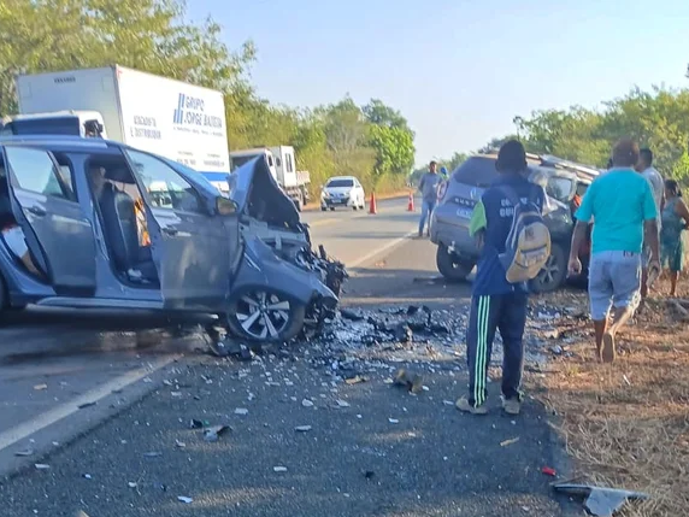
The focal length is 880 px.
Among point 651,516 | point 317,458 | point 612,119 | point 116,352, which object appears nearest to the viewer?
point 651,516

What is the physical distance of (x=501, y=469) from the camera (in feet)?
16.1

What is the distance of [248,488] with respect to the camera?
14.9 feet

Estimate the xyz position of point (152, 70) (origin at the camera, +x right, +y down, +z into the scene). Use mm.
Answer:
(-8059, -7883, 37124)

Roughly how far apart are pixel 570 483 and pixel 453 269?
357 inches

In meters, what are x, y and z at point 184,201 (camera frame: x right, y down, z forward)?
(-1.47, -0.52, 8.17)

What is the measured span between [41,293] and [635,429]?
5.50 meters

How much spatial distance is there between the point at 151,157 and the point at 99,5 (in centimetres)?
2676

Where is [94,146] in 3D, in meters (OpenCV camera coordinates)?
(-2.34, -1.05, 8.28)

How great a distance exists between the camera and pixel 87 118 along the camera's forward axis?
1798cm

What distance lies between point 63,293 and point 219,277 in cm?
149

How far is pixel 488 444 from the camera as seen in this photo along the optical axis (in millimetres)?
5372

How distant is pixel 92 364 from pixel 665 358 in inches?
195

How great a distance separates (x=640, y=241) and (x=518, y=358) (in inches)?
71.8

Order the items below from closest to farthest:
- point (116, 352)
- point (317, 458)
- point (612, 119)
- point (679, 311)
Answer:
point (317, 458) → point (116, 352) → point (679, 311) → point (612, 119)

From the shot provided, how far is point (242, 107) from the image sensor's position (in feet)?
153

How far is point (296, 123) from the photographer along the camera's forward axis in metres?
59.1

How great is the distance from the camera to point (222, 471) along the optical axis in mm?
4798

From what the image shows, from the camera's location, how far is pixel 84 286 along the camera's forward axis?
8182 mm

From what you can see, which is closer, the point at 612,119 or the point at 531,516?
the point at 531,516

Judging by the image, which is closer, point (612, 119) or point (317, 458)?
point (317, 458)

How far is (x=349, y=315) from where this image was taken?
979 cm

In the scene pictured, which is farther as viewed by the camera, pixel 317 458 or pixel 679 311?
pixel 679 311
